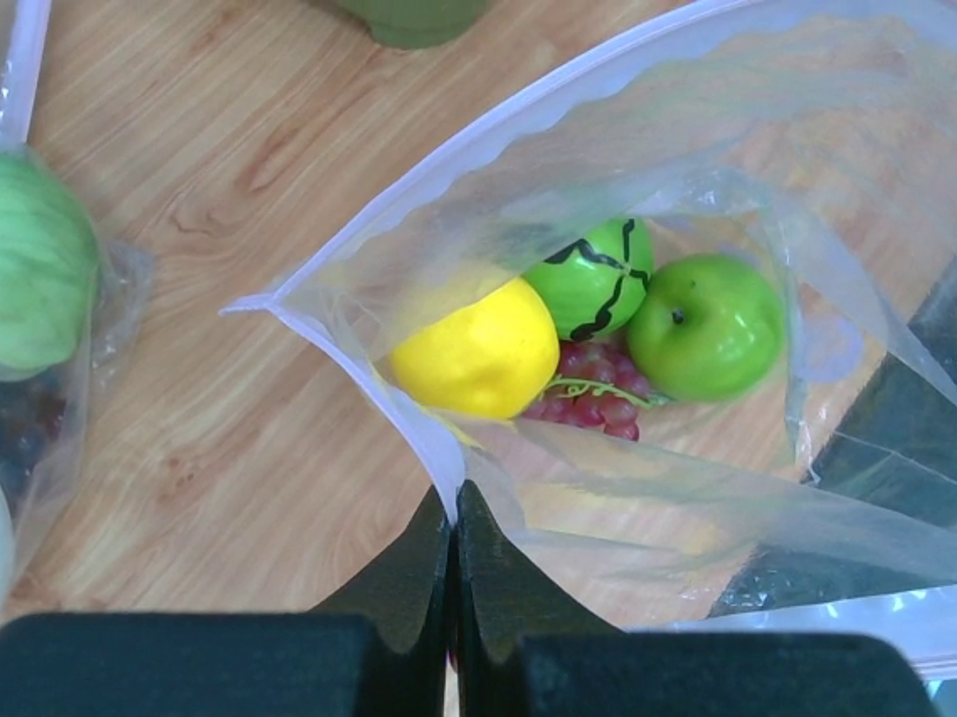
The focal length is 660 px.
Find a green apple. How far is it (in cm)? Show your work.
Pixel: (707, 329)
Endpoints: (628, 328), (782, 328)
Span in the image = 782 - 628 = 154 px
Actual span ≈ 8.0 cm
Distance = focal length * actual span / span in the image = 660 * 8.0 / 154 = 34.3 cm
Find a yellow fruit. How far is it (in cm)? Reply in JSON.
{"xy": [483, 362], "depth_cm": 27.1}
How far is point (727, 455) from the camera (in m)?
0.393
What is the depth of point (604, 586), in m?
0.367
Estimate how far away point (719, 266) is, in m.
0.334
